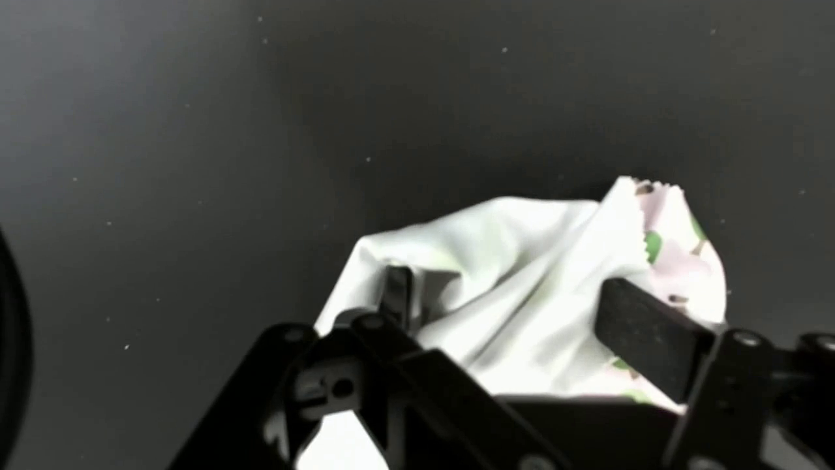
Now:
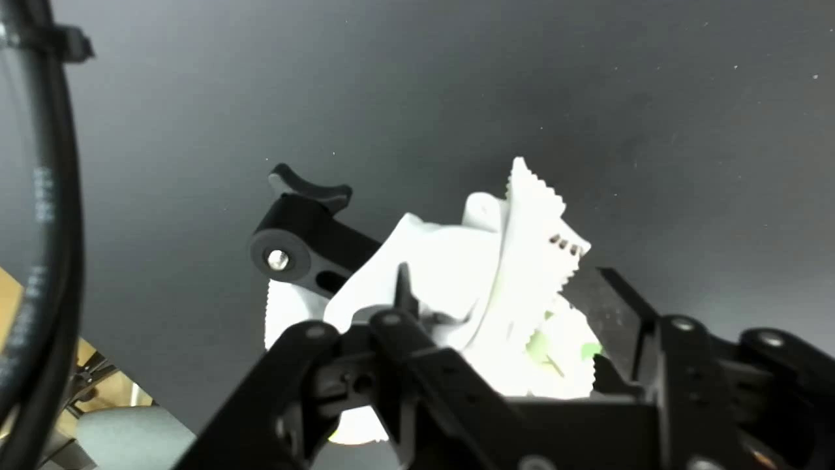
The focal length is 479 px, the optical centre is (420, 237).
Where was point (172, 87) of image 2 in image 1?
out of view
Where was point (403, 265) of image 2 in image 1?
moved
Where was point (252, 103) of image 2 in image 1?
out of view
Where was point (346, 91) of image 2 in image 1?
out of view
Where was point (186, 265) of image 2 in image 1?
out of view
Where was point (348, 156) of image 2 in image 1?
out of view
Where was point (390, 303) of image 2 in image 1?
moved
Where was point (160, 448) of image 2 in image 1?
out of view
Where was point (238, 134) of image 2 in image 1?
out of view
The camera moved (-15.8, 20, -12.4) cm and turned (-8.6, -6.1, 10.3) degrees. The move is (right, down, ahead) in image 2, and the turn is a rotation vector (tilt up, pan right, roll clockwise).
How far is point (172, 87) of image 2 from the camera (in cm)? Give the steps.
Match in image 1: out of view, so can't triangulate
Depth ≈ 39.0 cm
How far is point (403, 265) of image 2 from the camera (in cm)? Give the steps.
Match in image 1: it moved, so can't triangulate
Depth ≈ 15.4 cm
